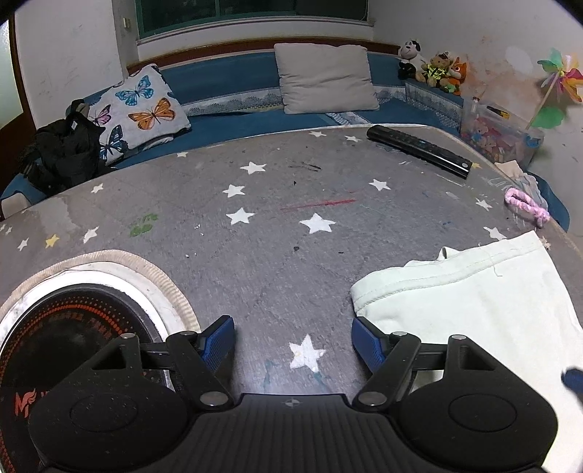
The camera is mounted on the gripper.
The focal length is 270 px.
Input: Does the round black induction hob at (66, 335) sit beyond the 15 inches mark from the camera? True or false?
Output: False.
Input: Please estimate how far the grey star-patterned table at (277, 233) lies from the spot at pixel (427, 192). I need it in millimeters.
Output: 178 millimeters.
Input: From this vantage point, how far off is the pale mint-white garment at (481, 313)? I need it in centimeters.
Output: 14.1 centimeters.
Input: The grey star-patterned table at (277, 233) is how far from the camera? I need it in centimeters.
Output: 23.0 centimeters.
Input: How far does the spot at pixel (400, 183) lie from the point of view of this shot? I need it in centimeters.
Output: 28.4 centimeters.
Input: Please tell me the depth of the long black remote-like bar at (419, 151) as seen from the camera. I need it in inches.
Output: 12.9 inches.
